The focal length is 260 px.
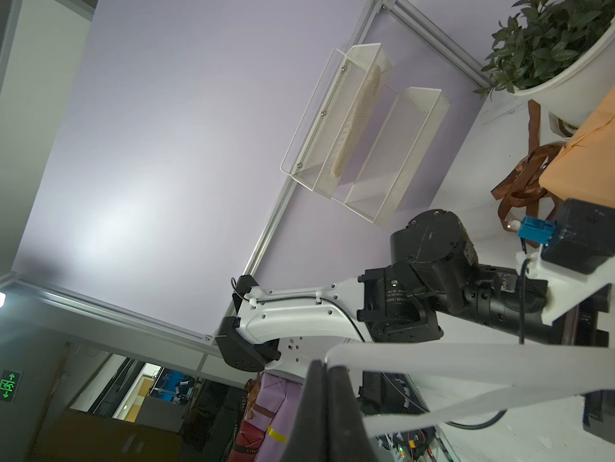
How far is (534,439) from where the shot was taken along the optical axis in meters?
0.335

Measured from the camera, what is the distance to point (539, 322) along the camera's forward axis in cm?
20.0

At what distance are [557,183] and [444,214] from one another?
19.8 centimetres

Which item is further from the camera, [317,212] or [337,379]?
[317,212]

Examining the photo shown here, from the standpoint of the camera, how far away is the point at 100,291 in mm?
737

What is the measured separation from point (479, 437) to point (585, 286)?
0.382 meters

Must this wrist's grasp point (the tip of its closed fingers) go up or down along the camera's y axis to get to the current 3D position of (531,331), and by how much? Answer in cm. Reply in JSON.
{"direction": "down", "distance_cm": 3.0}

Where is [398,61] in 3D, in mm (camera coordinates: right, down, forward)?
(249, -430, 682)

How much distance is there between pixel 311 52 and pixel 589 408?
2.458ft

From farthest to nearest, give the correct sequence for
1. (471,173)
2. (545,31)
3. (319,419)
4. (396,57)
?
(396,57) > (471,173) > (545,31) > (319,419)

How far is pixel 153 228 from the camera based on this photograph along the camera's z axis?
28.12 inches

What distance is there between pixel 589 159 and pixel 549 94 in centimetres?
15.7

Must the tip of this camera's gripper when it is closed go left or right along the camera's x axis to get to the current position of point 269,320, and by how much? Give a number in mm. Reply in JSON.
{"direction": "left", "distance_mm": 60}

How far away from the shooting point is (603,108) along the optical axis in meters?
0.283

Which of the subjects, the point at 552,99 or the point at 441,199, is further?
the point at 441,199

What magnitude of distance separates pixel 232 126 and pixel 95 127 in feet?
1.023

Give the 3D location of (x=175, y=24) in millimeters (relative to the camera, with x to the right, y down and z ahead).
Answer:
(-302, -445, 609)

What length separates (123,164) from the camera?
26.28 inches

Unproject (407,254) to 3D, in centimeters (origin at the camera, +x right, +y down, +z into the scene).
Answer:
(9.7, 2.1, 24.5)

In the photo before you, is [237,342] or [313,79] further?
[313,79]

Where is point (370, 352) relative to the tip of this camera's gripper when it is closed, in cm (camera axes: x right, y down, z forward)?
(1.9, -0.3, 0.8)

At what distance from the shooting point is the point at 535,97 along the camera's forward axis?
39.6 cm

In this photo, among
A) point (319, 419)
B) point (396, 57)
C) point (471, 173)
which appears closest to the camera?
point (319, 419)

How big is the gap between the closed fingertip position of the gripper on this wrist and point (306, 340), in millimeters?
363

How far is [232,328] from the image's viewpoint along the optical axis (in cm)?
38.6

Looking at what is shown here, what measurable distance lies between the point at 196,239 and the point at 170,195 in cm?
12.5

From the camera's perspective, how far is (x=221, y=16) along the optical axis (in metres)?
0.615
